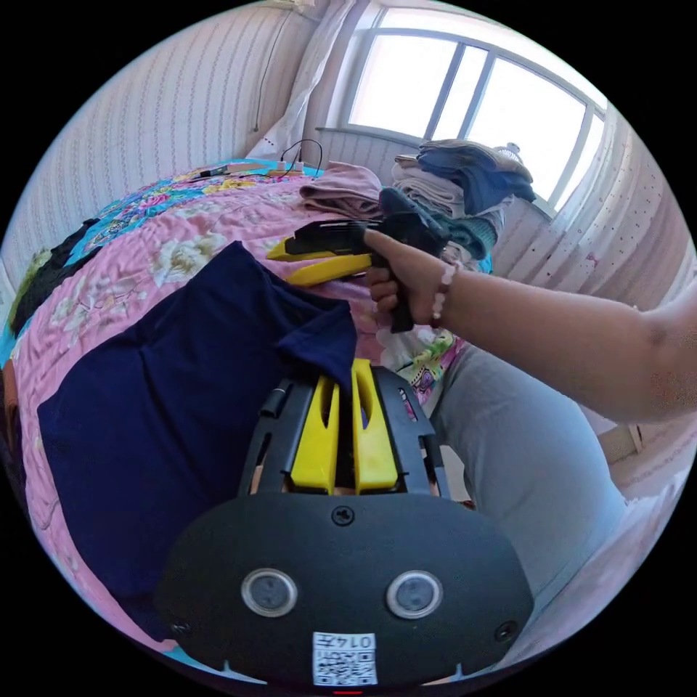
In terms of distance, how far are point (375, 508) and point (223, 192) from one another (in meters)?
0.941

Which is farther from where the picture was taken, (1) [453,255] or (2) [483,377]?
(1) [453,255]

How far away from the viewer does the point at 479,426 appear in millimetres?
237

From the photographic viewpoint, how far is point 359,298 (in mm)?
290

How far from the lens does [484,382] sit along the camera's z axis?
260 millimetres

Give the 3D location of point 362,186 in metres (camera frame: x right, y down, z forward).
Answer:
(0.033, -0.536, 0.520)

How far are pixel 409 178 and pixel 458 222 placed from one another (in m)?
0.208

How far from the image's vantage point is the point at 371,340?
250 millimetres

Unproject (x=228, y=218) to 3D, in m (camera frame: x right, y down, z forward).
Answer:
(-0.299, -0.329, 0.371)

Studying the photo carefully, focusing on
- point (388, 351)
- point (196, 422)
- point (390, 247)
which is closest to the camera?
point (196, 422)

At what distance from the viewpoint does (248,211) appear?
15.95 inches

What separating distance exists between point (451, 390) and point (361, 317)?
0.182 meters

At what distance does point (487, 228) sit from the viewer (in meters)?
0.399

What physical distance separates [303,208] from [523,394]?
2.106 feet

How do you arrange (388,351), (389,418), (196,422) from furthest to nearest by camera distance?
(388,351), (196,422), (389,418)

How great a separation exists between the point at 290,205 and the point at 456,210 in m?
0.449

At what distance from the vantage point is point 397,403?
89 millimetres

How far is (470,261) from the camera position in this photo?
422 millimetres

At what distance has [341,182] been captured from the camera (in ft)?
1.621

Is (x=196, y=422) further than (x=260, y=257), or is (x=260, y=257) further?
(x=260, y=257)

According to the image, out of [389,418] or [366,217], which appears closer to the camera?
[389,418]

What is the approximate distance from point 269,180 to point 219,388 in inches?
39.73

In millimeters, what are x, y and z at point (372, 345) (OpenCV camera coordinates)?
(24, -12, 247)
